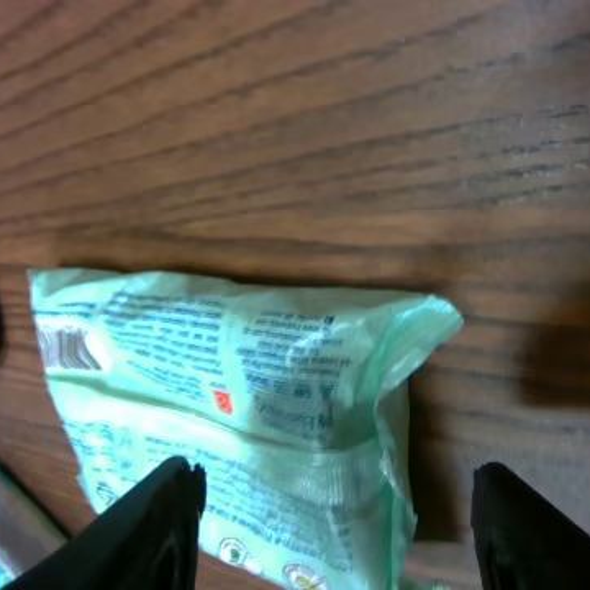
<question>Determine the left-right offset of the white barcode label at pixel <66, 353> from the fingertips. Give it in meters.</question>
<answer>left: 0.077 meters</answer>
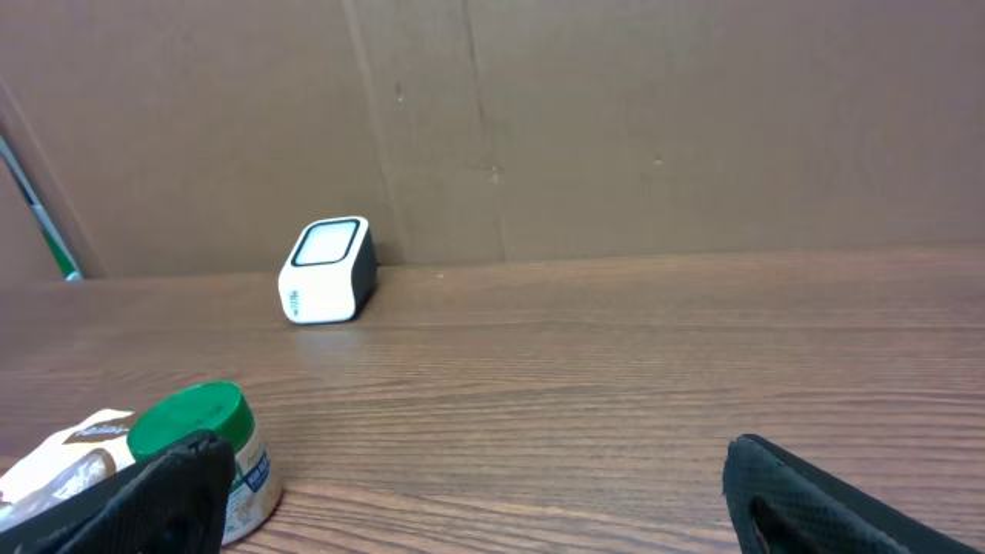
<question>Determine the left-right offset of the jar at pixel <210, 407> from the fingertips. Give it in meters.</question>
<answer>left: 0.176 meters</answer>
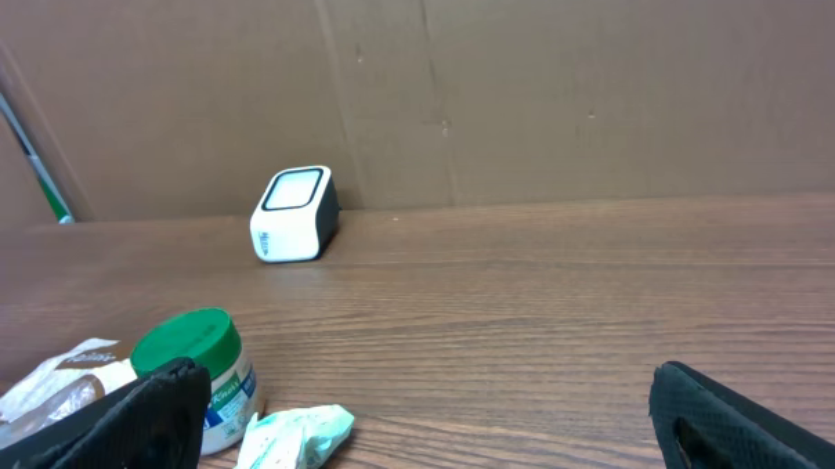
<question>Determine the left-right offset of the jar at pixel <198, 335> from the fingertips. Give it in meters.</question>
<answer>left: 0.167 meters</answer>
